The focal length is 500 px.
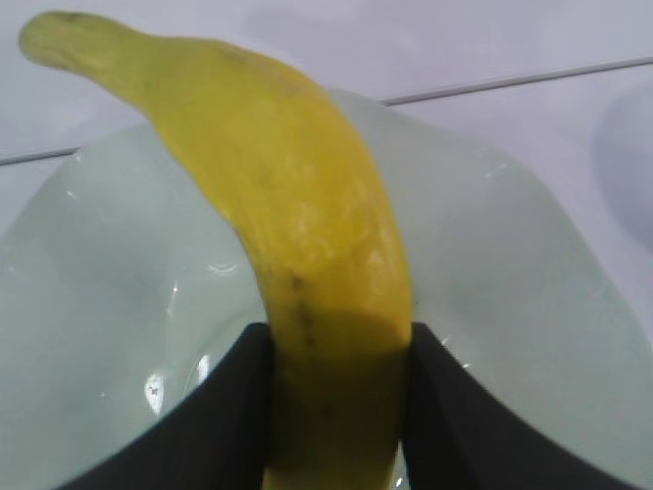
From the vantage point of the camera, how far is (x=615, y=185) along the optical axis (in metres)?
0.22

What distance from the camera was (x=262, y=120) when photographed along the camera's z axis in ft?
0.30

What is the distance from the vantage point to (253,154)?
9.2 cm

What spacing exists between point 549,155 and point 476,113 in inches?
1.40

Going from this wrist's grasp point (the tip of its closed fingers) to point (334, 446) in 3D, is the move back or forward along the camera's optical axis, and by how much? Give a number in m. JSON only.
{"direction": "back", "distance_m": 0.020}

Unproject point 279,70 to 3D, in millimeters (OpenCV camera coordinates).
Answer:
(-9, -31, 98)

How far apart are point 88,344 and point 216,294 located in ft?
0.15

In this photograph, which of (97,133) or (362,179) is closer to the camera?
(362,179)

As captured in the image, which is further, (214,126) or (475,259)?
(475,259)

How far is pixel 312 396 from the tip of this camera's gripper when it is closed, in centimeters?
2.3

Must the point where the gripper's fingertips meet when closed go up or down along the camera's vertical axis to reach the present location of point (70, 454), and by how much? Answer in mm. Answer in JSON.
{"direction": "down", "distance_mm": 39}

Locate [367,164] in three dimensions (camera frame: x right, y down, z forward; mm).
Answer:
(8, -12, 98)

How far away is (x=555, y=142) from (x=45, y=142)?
0.692ft

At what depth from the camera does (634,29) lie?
0.765ft

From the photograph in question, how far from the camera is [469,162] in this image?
18.0 centimetres

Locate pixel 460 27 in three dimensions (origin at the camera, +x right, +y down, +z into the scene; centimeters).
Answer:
(6.0, -9.0, 22.7)

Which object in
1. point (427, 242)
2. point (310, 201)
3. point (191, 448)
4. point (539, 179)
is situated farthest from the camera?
point (539, 179)

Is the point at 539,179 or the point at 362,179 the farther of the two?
the point at 539,179

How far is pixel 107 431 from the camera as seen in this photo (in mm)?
167

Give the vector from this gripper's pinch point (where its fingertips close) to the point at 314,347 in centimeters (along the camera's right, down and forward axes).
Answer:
(-0.5, -0.9, -2.4)

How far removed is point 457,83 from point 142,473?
0.20 metres

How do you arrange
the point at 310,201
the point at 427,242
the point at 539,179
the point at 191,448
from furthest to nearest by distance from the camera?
1. the point at 539,179
2. the point at 427,242
3. the point at 310,201
4. the point at 191,448

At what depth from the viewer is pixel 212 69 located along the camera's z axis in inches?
3.78

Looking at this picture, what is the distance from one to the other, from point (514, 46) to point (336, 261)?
7.06 inches

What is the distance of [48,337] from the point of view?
0.15 m

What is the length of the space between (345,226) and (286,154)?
0.02 metres

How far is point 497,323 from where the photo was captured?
7.47 inches
